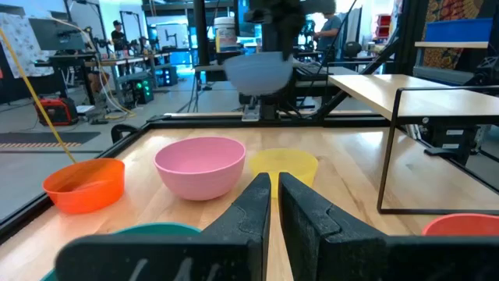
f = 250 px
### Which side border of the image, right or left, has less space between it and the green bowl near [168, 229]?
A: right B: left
B

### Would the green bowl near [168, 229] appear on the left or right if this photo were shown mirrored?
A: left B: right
B

